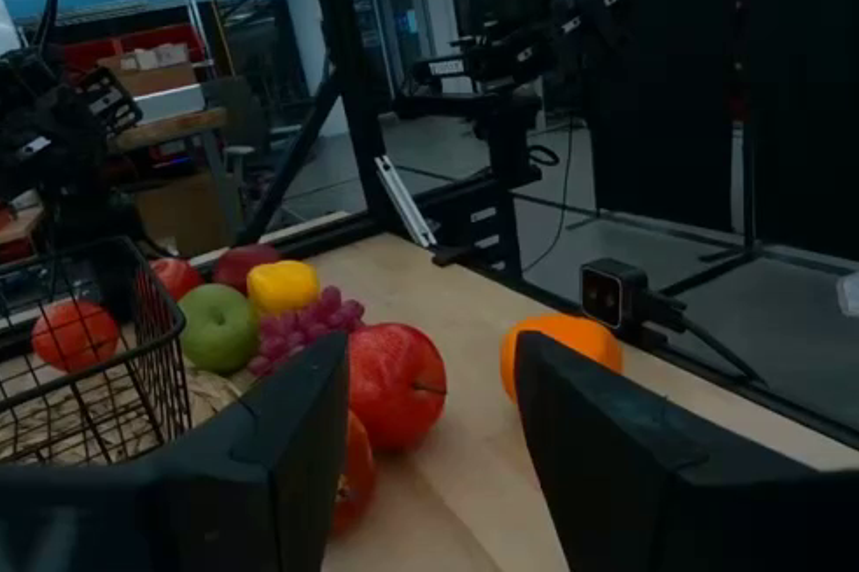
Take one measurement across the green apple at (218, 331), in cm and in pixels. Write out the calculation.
Physical size ≈ 8.2 cm
Opposite edges: (218, 284), (218, 373)
Apparent size = 373 − 284 = 89 px
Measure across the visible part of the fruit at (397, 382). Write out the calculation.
Physical size ≈ 8.1 cm
Opposite edges: (395, 323), (400, 449)
Apparent size = √((400 − 395)² + (449 − 323)²) = 126 px
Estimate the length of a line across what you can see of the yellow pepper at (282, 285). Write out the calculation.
Physical size ≈ 6.8 cm
Opposite edges: (248, 293), (317, 279)
Apparent size = √((317 − 248)² + (293 − 279)²) = 70 px
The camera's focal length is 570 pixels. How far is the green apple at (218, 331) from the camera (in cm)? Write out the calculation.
Depth = focal length × physical size ÷ apparent size = 570 × 8.2 ÷ 89 = 52.5 cm
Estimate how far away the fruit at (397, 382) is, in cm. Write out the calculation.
Depth = focal length × physical size ÷ apparent size = 570 × 8.1 ÷ 126 = 36.6 cm
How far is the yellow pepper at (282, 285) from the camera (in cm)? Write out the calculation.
Depth = focal length × physical size ÷ apparent size = 570 × 6.8 ÷ 70 = 55.4 cm
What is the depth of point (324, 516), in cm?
8.4
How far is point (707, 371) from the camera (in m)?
0.390
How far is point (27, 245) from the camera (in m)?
2.304
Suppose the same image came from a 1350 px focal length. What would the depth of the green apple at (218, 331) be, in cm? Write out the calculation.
Depth = focal length × physical size ÷ apparent size = 1350 × 8.2 ÷ 89 = 124.4 cm
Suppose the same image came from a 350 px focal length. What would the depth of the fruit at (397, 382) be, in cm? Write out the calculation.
Depth = focal length × physical size ÷ apparent size = 350 × 8.1 ÷ 126 = 22.5 cm
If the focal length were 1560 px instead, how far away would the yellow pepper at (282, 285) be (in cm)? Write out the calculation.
Depth = focal length × physical size ÷ apparent size = 1560 × 6.8 ÷ 70 = 151.5 cm
